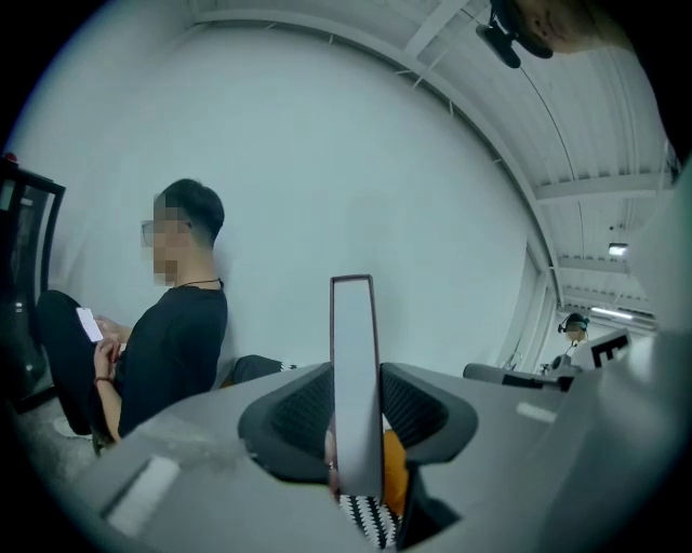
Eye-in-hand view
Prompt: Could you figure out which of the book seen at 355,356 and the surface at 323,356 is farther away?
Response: The surface at 323,356, it's more distant.

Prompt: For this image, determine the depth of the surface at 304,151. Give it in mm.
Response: Approximately 632 mm.

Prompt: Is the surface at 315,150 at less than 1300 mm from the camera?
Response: Yes

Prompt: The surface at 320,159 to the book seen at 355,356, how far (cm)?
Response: About 83.3 cm.

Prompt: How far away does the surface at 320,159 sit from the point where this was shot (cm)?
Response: The depth is 65.7 cm.

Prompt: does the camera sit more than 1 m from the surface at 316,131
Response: No

